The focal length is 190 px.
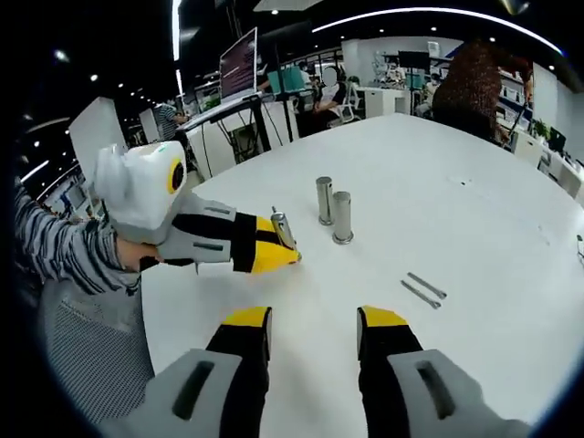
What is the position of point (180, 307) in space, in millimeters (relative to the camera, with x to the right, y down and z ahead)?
(-156, 106, 191)

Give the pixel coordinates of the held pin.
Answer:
(282, 231)

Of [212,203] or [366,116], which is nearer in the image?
[212,203]

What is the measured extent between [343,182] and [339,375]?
300 mm

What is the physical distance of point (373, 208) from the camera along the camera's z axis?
275mm

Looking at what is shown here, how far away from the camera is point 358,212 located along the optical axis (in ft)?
0.90

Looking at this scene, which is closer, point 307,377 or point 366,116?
point 307,377

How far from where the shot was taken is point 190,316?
0.594ft

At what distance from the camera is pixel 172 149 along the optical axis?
0.370ft

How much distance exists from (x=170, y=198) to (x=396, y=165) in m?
0.40

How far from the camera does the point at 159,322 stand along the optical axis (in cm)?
17.3

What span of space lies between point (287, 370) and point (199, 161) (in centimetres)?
209.3

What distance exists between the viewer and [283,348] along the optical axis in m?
0.15

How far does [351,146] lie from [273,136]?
1689 mm

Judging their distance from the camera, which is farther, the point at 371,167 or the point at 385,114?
the point at 385,114

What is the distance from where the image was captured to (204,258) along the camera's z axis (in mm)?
138

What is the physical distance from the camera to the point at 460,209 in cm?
24.0

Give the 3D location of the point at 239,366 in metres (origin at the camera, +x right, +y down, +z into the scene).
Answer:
(-0.023, 0.052, 0.053)
